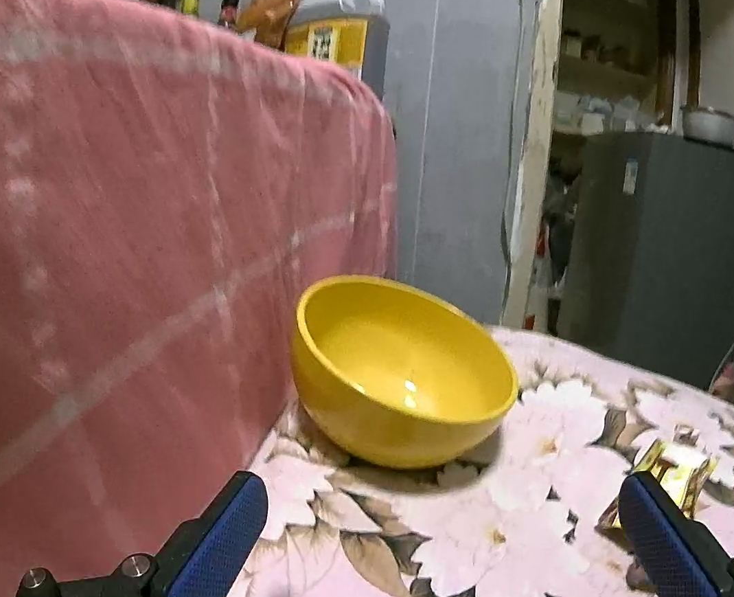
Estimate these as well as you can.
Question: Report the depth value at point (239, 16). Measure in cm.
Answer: around 54 cm

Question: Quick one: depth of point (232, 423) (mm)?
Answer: around 212 mm

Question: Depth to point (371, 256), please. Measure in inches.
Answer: around 19 in

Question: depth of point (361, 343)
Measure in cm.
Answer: around 30 cm

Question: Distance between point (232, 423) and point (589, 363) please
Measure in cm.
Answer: around 29 cm

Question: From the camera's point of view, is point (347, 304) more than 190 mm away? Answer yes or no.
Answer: yes

